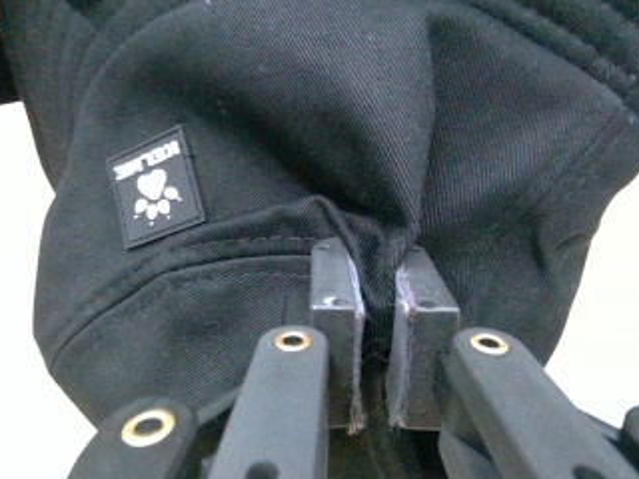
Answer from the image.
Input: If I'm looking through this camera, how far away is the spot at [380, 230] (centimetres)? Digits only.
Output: 9.3
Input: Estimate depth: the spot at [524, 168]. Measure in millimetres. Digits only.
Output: 97
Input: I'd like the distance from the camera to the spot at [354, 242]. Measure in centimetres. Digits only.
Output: 9.3
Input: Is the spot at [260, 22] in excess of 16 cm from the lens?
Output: No.
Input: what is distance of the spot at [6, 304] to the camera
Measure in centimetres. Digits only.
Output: 24.7
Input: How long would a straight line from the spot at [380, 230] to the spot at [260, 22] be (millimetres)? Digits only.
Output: 50
